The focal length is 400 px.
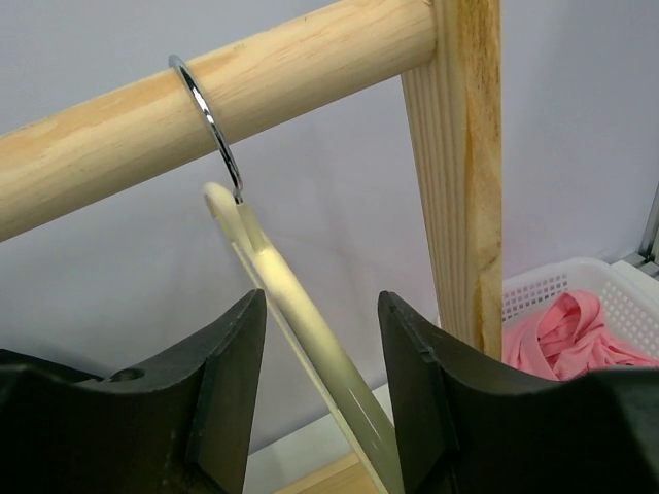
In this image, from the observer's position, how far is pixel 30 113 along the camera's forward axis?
0.994 feet

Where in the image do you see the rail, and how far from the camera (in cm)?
[257,87], 12.0 cm

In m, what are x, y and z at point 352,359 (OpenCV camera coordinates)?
(0.032, 0.163, 0.599)

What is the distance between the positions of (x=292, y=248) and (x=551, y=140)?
35.7 centimetres

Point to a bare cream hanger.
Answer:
(273, 273)

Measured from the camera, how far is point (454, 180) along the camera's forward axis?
0.17 meters

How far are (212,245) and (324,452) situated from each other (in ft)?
1.24

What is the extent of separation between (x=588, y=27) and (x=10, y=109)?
56.2cm

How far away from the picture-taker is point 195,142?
0.12 metres

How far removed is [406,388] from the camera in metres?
0.10

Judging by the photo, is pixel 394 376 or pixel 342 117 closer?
pixel 394 376

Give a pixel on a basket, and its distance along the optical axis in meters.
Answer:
(577,278), 0.603 meters

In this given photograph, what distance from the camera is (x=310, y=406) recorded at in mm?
623

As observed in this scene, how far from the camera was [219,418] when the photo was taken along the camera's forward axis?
8.4 centimetres

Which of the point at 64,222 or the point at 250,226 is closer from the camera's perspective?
the point at 250,226

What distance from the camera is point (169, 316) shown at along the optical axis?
1.451ft

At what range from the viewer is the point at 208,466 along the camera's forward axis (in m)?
0.08

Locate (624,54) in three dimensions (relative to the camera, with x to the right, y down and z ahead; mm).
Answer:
(352, -236, 477)

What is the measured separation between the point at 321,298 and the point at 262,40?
40.8cm

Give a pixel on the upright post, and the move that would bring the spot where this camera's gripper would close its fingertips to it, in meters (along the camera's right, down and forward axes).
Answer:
[465, 154], offset (0.052, -0.055, 0.000)

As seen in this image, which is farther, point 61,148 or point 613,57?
point 613,57
